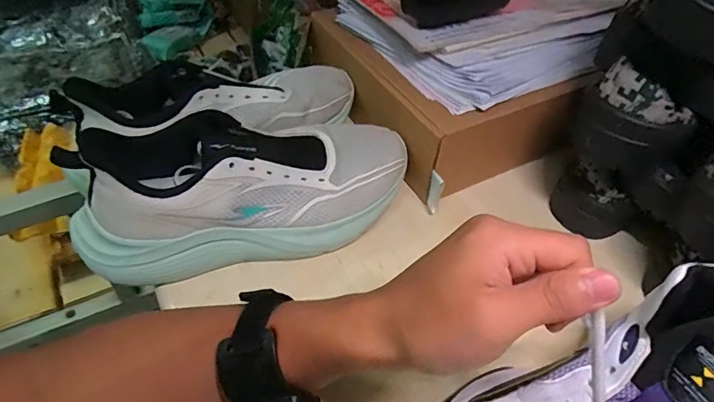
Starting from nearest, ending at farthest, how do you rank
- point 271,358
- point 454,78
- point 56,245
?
point 271,358 → point 454,78 → point 56,245

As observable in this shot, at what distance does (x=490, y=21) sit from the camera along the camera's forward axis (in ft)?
1.507

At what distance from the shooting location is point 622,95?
331 millimetres

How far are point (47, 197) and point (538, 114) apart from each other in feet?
1.827

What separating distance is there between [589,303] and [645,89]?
20.3 centimetres

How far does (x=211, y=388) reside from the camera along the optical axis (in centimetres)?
27.2

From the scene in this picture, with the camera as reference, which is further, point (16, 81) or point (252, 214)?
point (16, 81)

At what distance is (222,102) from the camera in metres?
0.410

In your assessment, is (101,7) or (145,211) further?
(101,7)

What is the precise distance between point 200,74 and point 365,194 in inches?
7.72

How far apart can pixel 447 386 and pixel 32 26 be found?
1.389 m

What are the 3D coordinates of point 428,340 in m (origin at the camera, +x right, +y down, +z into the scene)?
(0.033, 0.065, 0.211)

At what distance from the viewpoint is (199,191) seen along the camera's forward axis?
0.336 metres

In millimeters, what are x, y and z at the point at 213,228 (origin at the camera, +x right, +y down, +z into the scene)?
(-112, 22, 356)

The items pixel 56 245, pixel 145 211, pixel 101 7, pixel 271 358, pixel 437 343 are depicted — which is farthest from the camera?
pixel 101 7

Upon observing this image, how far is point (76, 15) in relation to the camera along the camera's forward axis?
1.205m

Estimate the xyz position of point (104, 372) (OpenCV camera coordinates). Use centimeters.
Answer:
(-14.9, 10.1, 26.8)

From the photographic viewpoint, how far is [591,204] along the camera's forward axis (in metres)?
0.400

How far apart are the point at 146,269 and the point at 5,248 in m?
0.520

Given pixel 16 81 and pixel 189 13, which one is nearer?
pixel 16 81

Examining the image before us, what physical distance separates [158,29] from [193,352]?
4.125 ft

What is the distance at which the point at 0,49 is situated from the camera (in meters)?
1.133

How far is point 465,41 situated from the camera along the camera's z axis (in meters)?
0.440
